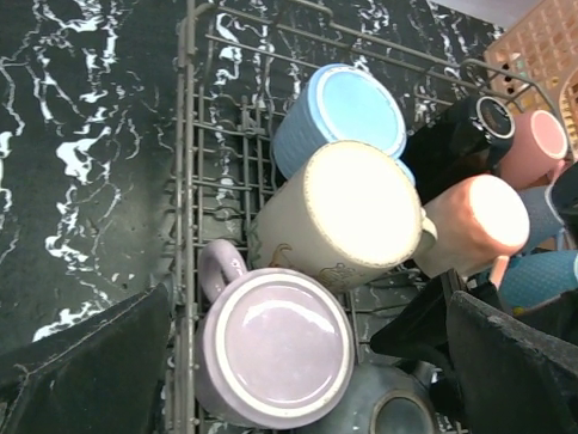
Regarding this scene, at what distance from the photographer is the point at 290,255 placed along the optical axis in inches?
13.47

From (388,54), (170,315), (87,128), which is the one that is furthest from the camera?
(388,54)

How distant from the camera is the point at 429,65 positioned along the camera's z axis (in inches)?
25.17

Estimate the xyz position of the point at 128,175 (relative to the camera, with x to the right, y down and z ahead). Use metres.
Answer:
(-0.134, -0.035, 0.401)

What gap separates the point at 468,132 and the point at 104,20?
1.175 ft

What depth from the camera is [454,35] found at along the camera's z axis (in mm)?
692

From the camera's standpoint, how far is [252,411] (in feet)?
0.88

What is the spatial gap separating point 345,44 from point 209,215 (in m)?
0.29

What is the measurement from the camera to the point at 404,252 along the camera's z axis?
329 mm

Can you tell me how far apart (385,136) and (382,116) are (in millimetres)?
21

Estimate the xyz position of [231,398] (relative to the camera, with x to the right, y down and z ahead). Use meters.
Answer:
(-0.033, 0.105, 0.267)

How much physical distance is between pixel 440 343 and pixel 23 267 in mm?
291

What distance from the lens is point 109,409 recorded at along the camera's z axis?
0.10m

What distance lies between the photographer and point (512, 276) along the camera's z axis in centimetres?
46.0

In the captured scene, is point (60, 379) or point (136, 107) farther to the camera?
point (136, 107)

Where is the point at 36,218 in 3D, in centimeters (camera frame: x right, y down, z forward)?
(-18.9, 0.1, 35.8)

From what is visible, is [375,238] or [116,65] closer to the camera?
[375,238]

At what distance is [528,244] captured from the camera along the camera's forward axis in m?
0.49

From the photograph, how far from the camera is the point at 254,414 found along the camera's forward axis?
10.52 inches

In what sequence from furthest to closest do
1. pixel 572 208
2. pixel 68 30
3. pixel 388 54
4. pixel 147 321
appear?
pixel 388 54 → pixel 68 30 → pixel 572 208 → pixel 147 321

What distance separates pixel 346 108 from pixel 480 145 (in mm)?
138

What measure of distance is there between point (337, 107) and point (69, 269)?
24.6 centimetres

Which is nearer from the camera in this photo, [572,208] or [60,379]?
[60,379]
